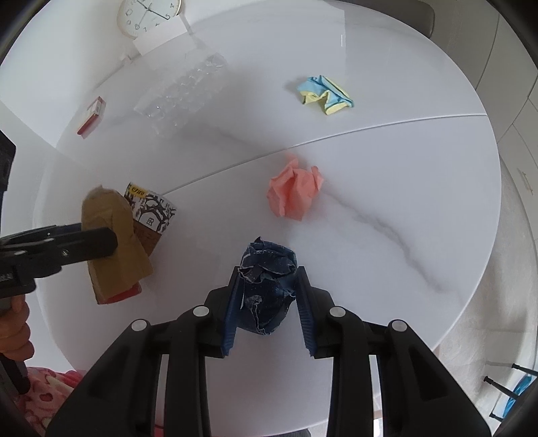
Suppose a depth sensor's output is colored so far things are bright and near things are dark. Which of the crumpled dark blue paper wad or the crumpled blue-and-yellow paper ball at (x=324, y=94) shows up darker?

The crumpled dark blue paper wad.

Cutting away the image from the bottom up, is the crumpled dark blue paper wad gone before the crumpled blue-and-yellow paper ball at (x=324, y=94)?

Yes.

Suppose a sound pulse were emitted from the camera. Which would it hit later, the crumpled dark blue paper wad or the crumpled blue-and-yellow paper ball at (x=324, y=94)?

The crumpled blue-and-yellow paper ball.

